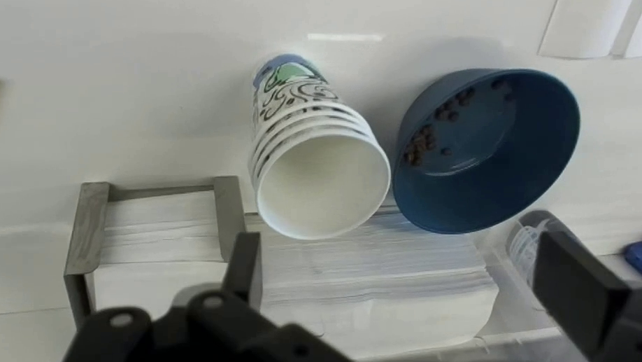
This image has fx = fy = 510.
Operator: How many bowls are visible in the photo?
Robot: One bowl.
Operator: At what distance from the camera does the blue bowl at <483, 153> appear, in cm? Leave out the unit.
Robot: 53.7
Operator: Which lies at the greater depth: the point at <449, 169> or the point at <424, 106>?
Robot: point at <449, 169>
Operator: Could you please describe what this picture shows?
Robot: The picture shows a stack of patterned paper cups, a blue bowl containing small brown pieces, and stacks of white paper items on a white surface, with dark gripper parts visible at the lower edge.
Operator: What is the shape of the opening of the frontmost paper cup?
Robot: The opening of the frontmost paper cup is round.
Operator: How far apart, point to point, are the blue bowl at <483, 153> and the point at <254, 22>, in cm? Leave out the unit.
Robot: 27.7
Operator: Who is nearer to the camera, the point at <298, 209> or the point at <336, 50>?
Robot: point at <298, 209>
